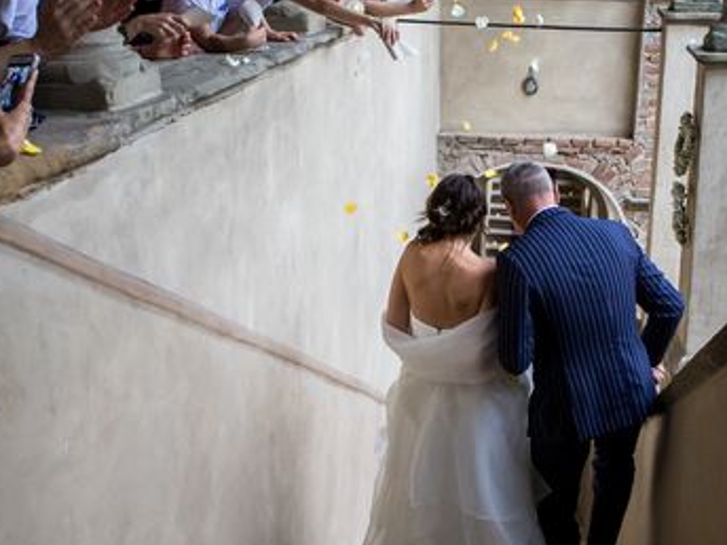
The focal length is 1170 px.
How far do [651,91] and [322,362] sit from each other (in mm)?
7860

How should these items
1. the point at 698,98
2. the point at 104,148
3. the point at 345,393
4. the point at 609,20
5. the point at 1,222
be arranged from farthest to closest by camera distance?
the point at 609,20 → the point at 698,98 → the point at 345,393 → the point at 104,148 → the point at 1,222

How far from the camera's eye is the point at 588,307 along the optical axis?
4.16m

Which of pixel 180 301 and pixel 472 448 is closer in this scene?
pixel 180 301

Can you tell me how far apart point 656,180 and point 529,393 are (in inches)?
303

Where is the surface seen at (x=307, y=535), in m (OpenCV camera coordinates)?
(-0.27, 1.27, 5.67)

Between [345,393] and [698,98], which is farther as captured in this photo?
[698,98]

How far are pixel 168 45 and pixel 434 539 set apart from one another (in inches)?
89.9

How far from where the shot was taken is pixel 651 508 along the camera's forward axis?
4.20m

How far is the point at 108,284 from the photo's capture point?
3050 millimetres

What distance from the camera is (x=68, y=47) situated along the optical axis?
3108mm

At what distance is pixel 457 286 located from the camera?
15.0 ft

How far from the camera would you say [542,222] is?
13.9 feet

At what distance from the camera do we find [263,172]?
4.80 meters

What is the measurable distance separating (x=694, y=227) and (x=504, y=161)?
235 inches

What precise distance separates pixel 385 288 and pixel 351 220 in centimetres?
218

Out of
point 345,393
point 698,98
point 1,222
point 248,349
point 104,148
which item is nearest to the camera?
point 1,222

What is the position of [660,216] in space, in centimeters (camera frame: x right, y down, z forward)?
(312, -59, 1240)

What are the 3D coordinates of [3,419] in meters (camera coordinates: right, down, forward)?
(-0.77, 0.31, 2.49)

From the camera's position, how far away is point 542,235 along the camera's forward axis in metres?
4.22

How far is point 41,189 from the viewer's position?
2.70 m

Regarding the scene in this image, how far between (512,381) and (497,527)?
0.59m

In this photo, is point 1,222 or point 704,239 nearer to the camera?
point 1,222
